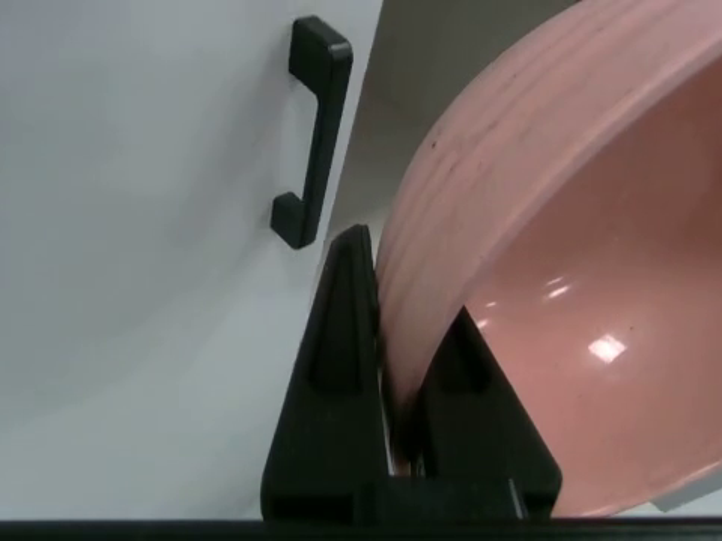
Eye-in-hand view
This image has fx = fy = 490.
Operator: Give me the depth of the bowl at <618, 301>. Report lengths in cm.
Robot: 15.0 cm
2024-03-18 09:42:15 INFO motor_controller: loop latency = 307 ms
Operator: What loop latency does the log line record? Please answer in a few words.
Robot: 307 ms
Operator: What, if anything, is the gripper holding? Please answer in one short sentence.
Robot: The gripper is holding the rim of a pink bowl.
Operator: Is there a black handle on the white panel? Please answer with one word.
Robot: Yes
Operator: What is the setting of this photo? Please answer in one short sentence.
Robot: The setting is beside a plain white panel, with a greyish area next to it.
